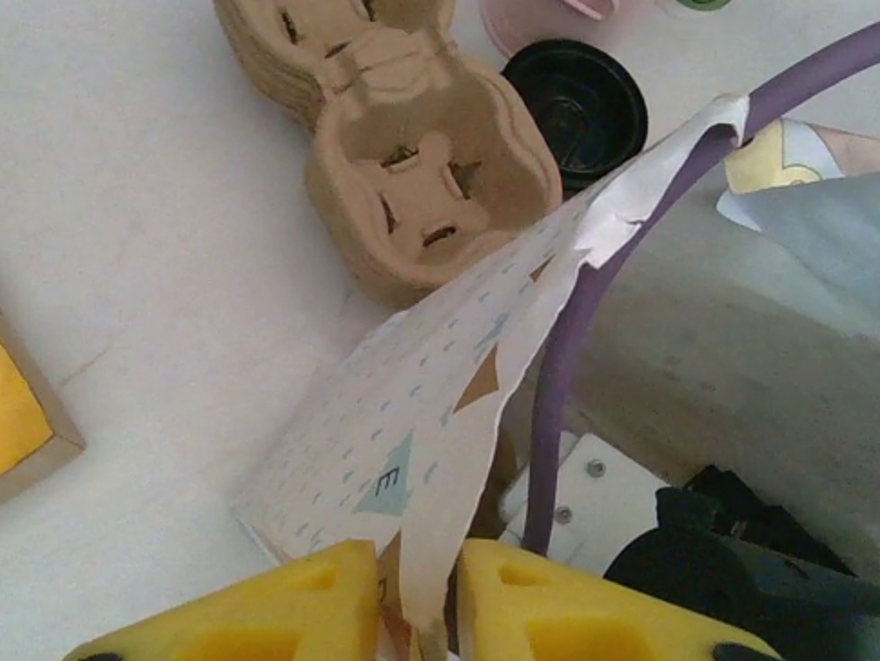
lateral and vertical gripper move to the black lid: Right by 10.0 cm / up by 0.3 cm
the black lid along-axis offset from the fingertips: 36.4 cm
